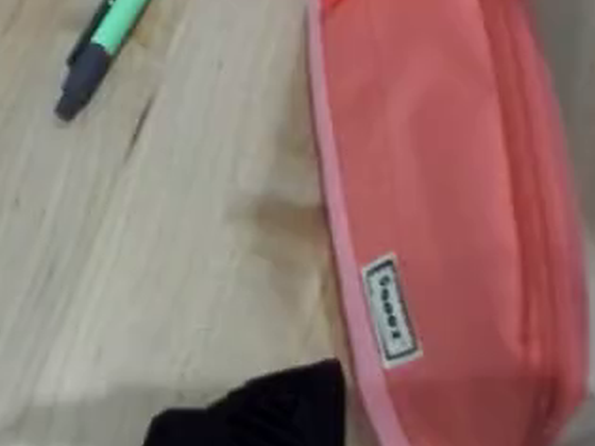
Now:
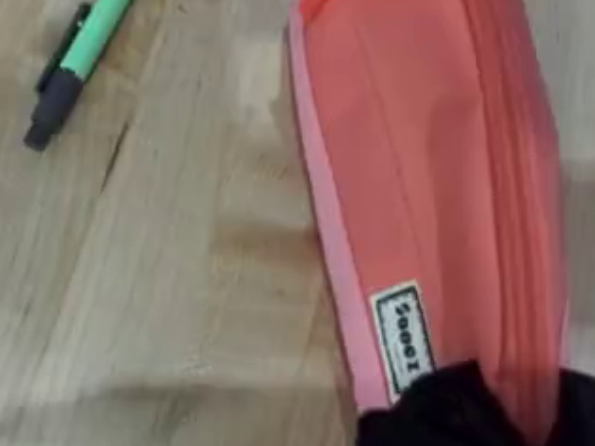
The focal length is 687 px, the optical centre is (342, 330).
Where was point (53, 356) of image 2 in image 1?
[75, 312]
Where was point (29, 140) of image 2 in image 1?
[59, 110]
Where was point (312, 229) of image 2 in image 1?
[321, 201]
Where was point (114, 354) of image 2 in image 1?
[131, 313]
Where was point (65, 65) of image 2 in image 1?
[95, 40]
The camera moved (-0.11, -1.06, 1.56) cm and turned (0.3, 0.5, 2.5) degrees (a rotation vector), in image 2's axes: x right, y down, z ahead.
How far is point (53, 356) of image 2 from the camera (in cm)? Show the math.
Same point in image 1: (75, 312)
Lens distortion: small
Corrected for the turn = (75, 312) rotated by (-0.3, -0.5, -2.5) degrees = (68, 327)
Disparity in y = 327 − 356 = -29 px
Pixels from centre = 327 − 330 = -3 px
Depth = (focal length × move down − pixels from centre × move ahead) / disparity = (687 × (-1.06) − (-3) × 1.56) / (-29) = (-728.22 − (-4.68)) / (-29) = -723.54 / (-29) = 24.9 cm
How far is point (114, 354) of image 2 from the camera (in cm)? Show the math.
Same point in image 1: (131, 313)
Lens distortion: small
Corrected for the turn = (131, 313) rotated by (-0.3, -0.5, -2.5) degrees = (124, 326)
Disparity in y = 326 − 354 = -28 px
Pixels from centre = 326 − 330 = -4 px
Depth = (focal length × move down − pixels from centre × move ahead) / disparity = (687 × (-1.06) − (-4) × 1.56) / (-28) = (-728.22 − (-6.24)) / (-28) = -721.98 / (-28) = 25.8 cm
